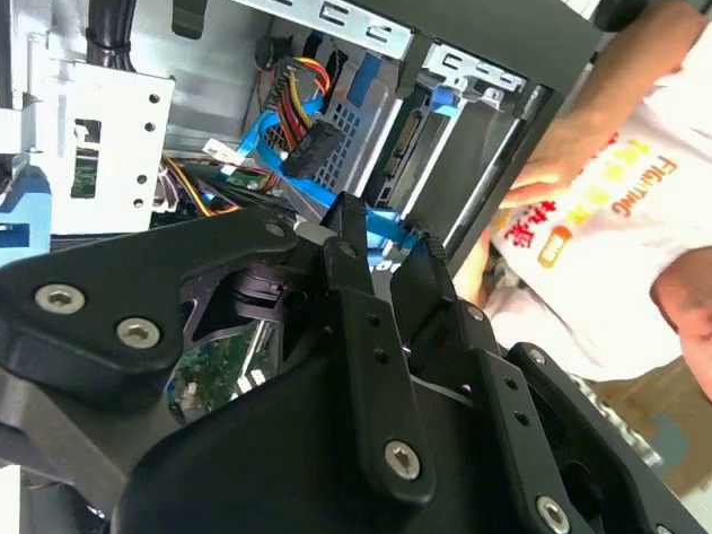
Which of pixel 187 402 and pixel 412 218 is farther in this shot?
pixel 187 402

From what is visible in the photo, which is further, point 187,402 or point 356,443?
point 187,402

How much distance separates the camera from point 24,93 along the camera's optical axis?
124 millimetres

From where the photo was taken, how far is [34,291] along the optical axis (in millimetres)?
64

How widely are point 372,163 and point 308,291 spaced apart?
0.15 metres

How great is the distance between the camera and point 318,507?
6.0 centimetres

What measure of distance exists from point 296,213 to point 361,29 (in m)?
0.17

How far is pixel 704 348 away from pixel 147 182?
0.58m

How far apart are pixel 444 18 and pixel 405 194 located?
0.347 ft

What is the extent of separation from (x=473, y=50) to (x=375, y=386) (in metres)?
0.18

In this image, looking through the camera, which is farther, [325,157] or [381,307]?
[325,157]

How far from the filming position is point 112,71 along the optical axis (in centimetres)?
13.4

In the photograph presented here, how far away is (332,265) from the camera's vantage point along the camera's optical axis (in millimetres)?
107

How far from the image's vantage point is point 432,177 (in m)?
0.33

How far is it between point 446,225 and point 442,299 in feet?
0.61

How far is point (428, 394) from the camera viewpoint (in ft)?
0.29

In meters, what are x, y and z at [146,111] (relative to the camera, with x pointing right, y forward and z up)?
(-0.070, 0.146, 0.052)

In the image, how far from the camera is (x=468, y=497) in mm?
70

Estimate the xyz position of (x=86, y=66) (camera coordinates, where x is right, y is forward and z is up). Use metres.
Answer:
(-0.079, 0.129, 0.059)

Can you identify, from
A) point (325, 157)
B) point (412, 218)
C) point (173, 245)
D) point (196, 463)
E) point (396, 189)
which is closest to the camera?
point (196, 463)

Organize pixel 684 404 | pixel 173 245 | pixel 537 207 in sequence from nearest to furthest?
pixel 173 245, pixel 537 207, pixel 684 404

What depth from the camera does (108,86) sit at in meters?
0.14

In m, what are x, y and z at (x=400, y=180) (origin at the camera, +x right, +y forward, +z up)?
(0.025, 0.256, 0.050)
